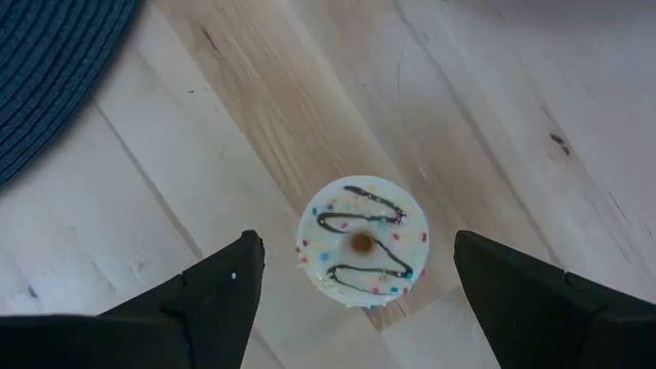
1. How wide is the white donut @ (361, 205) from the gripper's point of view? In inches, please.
1.8 inches
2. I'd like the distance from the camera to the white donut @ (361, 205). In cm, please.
11.4 centimetres
